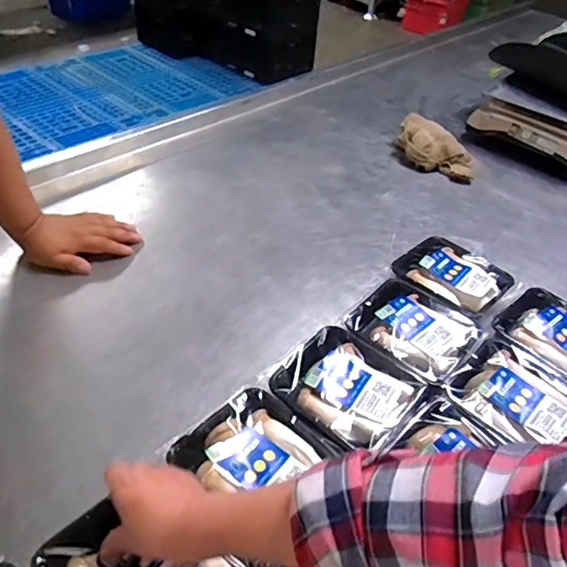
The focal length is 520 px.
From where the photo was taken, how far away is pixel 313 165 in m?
1.079

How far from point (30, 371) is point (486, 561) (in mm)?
563

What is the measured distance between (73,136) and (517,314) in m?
2.138

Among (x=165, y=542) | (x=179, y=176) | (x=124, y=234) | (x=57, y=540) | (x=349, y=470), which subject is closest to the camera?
(x=349, y=470)

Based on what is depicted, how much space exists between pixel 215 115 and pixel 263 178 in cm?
22.2

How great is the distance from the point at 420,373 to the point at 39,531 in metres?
0.443

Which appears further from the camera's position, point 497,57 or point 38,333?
point 497,57

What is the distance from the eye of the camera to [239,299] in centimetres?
78.6

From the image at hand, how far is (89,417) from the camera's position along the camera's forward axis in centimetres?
60.9

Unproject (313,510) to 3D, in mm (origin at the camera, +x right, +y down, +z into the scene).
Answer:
(19, 145, 336)

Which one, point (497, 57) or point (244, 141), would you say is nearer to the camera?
point (244, 141)

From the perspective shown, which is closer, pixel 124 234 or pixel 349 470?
pixel 349 470

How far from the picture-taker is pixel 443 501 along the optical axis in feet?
0.971

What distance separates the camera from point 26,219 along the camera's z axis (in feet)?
2.560

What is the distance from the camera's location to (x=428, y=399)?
0.620 metres

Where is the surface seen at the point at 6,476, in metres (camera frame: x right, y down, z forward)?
(-0.299, 0.208, 0.573)

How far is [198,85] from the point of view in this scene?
8.832 feet

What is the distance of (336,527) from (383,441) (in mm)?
254

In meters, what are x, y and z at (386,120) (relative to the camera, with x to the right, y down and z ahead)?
(0.246, -0.391, 1.248)

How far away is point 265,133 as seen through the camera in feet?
3.719

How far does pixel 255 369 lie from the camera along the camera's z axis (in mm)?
689

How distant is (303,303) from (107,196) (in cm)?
40.9

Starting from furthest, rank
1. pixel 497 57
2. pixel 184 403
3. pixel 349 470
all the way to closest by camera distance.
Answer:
pixel 497 57 > pixel 184 403 > pixel 349 470
